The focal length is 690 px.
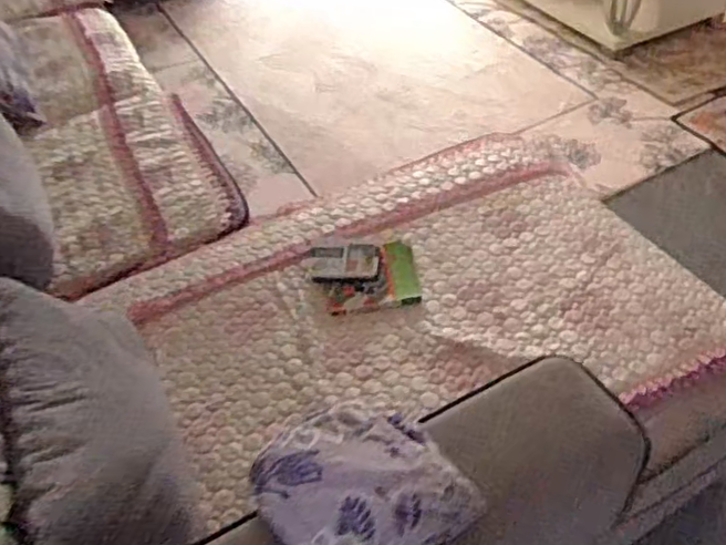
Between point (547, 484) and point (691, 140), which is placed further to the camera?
point (691, 140)

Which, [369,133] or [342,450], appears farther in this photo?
[369,133]

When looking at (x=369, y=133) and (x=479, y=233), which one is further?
(x=369, y=133)

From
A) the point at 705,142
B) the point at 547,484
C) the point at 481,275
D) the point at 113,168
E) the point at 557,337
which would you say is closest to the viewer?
the point at 547,484

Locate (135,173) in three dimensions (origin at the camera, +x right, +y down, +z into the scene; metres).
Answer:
(-0.617, -0.270, 1.971)

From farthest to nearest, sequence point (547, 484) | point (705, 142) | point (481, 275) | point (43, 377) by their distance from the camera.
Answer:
point (705, 142), point (481, 275), point (43, 377), point (547, 484)

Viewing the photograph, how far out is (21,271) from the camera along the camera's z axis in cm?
164.5

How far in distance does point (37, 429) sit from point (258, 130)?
1874mm

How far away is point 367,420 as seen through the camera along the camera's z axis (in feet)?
3.53

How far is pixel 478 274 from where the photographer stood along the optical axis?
1.61 m

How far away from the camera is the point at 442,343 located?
1.47 metres

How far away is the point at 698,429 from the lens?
1220 millimetres

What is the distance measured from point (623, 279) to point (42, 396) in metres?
1.20

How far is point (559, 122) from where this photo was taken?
2689 millimetres

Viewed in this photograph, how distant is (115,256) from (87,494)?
775mm

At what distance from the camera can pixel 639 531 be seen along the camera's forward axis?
120.4cm

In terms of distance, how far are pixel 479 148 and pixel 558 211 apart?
357 millimetres

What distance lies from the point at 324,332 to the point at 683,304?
794 mm

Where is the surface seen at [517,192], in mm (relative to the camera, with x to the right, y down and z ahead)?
(407, -211, 1787)

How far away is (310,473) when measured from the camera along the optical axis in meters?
1.01

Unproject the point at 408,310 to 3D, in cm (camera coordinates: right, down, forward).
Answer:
(10.5, 8.6, 154.9)

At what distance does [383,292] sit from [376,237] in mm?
204

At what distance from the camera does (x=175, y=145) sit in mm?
2111
